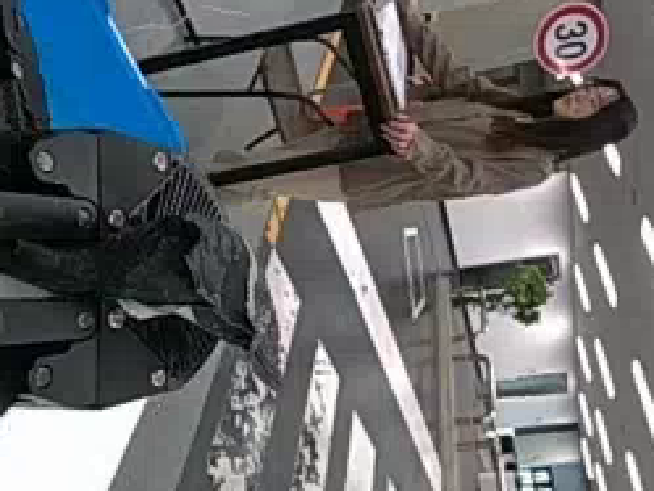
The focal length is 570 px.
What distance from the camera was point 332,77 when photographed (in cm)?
439.5

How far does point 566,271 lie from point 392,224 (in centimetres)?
449.5

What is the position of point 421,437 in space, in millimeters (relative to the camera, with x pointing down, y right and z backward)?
(1938, 958, -5615)

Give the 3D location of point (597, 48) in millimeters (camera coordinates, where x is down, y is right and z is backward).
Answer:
(-1211, 1653, -3324)

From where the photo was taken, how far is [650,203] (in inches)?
214.76

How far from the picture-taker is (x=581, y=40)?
3.318 meters

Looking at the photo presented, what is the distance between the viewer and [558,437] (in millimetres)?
9564

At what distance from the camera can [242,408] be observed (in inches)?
94.43

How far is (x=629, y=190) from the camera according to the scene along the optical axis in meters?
6.123

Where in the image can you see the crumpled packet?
(216, 266)

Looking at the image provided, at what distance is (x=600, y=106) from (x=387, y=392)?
3.422 meters

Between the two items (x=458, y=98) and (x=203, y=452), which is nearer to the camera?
(x=458, y=98)

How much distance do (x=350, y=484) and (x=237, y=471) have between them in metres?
1.369

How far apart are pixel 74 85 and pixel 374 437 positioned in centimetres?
379.8

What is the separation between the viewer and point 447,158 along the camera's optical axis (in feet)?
4.868

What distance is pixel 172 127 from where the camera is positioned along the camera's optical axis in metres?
0.655

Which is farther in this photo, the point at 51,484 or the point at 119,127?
the point at 119,127

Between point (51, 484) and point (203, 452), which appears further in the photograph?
point (203, 452)
